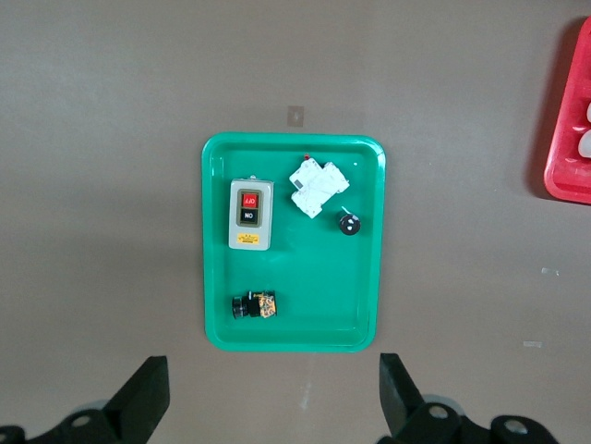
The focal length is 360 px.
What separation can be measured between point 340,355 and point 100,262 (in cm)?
41.2

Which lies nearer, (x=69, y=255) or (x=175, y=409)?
(x=69, y=255)

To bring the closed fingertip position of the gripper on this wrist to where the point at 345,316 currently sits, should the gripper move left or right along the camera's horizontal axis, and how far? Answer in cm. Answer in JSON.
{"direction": "right", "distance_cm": 8.7}

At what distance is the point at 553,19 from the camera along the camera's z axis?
1.658 feet

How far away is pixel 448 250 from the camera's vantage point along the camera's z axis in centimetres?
56.2

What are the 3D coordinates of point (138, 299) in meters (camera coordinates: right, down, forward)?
(-0.255, 0.117, 0.569)

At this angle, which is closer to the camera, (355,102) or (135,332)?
(355,102)

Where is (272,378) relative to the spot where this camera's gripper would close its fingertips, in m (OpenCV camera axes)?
(-0.032, 0.192, 0.432)

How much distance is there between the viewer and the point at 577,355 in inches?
23.44

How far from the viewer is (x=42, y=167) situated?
1.743ft

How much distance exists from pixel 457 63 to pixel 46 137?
0.611 meters

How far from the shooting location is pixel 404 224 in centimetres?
55.4

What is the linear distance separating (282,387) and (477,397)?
0.335 m

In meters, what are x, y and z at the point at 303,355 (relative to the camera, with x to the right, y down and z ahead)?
(0.008, 0.213, 0.589)

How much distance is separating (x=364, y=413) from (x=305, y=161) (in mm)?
437

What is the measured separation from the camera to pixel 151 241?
1.815 feet

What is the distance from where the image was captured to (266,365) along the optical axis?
0.592 metres

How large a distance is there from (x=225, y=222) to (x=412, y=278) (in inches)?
12.03

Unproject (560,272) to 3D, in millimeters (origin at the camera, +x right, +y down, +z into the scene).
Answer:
(422, 74, 570)

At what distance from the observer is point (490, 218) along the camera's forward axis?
55.4 cm

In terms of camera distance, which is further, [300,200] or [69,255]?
[69,255]

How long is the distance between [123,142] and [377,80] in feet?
1.259

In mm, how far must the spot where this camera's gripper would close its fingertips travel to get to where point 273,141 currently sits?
390

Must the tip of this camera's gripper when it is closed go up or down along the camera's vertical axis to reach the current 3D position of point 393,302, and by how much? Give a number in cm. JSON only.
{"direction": "down", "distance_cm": 6.1}

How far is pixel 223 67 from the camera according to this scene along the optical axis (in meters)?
0.510
